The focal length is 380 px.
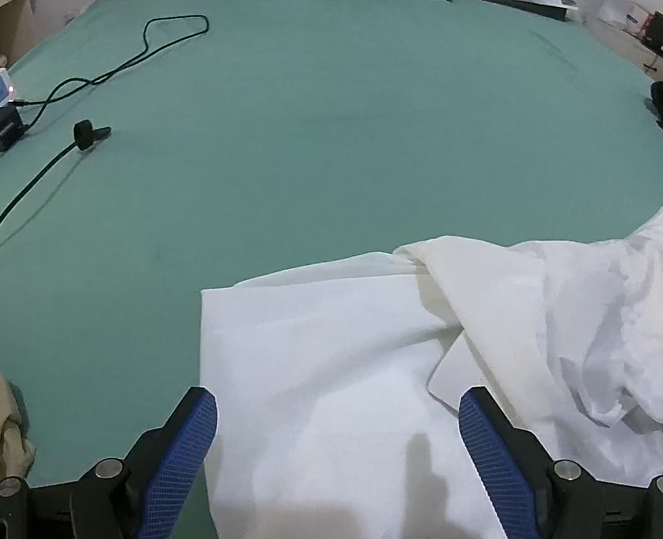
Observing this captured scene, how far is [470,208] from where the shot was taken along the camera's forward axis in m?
0.255

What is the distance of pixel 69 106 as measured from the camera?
343 mm

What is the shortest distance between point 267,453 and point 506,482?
0.343 feet

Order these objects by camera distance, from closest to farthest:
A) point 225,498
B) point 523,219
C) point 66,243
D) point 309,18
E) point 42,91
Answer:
point 225,498
point 66,243
point 523,219
point 42,91
point 309,18

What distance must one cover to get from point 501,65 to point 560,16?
2.521ft

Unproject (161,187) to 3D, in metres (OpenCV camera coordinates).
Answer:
(-0.123, -0.060, 0.254)

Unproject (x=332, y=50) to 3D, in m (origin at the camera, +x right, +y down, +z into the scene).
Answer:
(0.000, -0.276, 0.427)

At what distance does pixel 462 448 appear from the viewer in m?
0.150

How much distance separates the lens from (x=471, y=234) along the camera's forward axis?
0.240 metres

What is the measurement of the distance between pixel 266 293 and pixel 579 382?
6.06 inches

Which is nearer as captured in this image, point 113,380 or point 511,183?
point 113,380

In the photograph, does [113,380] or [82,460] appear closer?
[82,460]

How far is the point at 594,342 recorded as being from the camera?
142mm

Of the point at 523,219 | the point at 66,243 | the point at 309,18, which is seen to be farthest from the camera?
the point at 309,18

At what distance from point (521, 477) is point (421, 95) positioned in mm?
375

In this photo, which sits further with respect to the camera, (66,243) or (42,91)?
(42,91)

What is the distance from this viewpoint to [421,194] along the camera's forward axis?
26.1cm

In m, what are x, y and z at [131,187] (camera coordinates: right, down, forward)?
(-0.148, -0.062, 0.255)

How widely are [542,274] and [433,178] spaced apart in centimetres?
12.9

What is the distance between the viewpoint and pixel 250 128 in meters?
0.303

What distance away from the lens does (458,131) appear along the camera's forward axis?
1.048ft

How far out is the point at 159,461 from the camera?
0.242ft

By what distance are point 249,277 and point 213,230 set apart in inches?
1.77
